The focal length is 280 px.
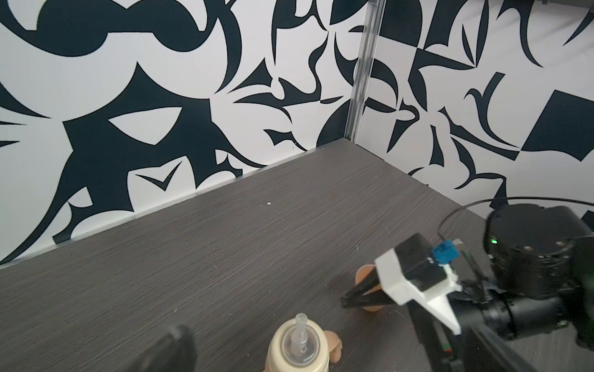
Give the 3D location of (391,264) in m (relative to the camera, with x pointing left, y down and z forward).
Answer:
(-0.080, 0.061, 0.227)

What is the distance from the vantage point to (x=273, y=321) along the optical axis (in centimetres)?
41.6

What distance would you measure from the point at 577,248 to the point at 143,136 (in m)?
0.61

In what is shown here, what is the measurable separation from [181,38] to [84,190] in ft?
0.97

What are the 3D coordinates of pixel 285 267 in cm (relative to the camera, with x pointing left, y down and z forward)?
(1.7, 13.3, 49.6)

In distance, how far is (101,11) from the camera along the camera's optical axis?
422 mm

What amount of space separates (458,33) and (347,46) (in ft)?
0.94

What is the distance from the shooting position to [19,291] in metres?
0.43

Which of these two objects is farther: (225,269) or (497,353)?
(225,269)

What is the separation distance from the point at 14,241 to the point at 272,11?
580 mm

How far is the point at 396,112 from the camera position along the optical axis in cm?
84.4

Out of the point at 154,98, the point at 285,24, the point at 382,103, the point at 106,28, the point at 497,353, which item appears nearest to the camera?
the point at 497,353

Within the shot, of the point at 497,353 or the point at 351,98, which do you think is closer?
the point at 497,353

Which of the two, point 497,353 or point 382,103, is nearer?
point 497,353

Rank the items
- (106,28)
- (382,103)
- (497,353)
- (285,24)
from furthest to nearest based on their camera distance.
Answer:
(382,103) → (285,24) → (106,28) → (497,353)

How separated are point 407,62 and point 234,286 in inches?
27.73

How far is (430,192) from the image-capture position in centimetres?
72.6

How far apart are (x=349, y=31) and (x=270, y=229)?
21.86 inches

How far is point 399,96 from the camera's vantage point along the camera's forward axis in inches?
32.25

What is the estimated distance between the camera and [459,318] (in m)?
0.24

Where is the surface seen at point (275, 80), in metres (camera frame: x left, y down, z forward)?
(0.049, -0.235, 0.673)

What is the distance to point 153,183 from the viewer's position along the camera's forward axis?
0.59 meters

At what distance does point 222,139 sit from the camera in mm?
646
